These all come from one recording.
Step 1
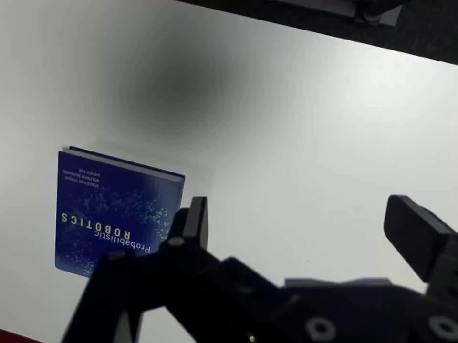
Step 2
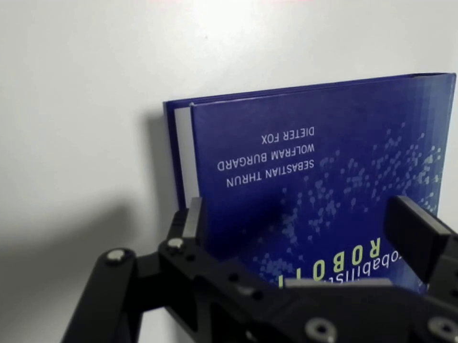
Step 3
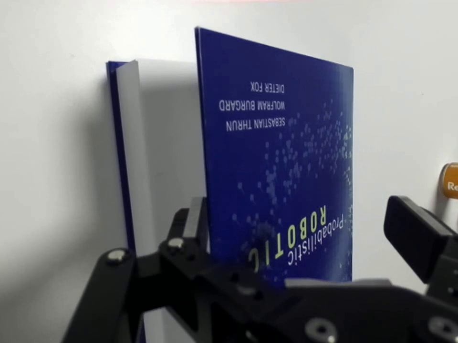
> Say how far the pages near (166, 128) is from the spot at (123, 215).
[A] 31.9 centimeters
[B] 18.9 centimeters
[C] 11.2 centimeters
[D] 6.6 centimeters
D
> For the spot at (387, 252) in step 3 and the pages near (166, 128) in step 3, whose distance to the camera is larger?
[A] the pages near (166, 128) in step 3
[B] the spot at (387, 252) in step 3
B
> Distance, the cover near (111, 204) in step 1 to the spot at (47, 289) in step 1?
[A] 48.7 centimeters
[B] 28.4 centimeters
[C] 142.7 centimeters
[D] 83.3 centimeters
B
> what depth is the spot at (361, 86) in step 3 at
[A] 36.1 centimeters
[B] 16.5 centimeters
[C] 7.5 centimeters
A
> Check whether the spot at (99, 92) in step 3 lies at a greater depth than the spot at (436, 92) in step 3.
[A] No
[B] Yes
A
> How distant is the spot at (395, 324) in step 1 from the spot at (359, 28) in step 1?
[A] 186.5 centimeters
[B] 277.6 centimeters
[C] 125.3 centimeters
C
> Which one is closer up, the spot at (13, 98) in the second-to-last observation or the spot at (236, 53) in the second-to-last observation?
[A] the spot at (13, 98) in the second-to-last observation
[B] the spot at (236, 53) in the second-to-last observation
A
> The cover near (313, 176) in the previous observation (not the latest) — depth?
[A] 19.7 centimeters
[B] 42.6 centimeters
A
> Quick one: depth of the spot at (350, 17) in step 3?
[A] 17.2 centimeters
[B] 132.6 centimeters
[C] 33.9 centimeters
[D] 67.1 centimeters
C
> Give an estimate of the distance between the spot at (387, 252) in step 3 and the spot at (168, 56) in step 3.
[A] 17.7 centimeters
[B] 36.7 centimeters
B
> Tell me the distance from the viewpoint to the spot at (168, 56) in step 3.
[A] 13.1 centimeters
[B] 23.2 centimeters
B
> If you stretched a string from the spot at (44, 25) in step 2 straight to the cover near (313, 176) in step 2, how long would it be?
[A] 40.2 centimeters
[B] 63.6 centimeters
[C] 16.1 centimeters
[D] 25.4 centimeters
C
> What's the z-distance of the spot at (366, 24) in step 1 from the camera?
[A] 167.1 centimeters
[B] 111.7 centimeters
B
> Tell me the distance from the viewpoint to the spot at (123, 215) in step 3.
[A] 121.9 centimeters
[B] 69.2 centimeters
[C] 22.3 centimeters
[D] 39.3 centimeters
C
